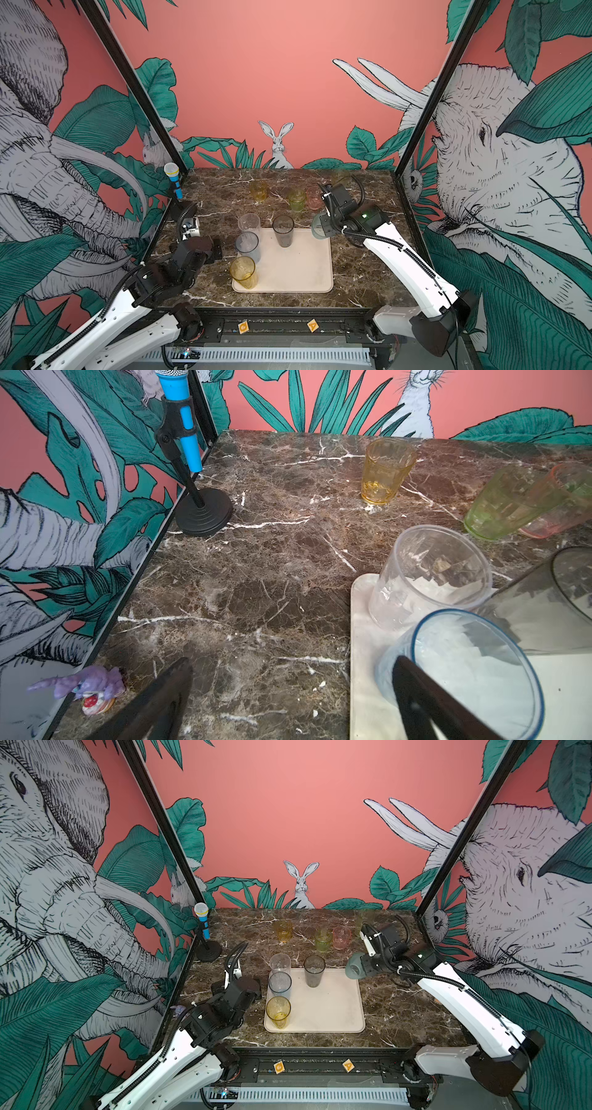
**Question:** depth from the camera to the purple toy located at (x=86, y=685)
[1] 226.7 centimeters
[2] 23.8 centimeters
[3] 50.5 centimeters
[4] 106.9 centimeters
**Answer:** 2

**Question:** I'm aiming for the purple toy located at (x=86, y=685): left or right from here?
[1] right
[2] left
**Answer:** 2

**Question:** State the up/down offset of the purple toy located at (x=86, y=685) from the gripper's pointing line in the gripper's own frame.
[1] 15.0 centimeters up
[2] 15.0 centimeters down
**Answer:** 2

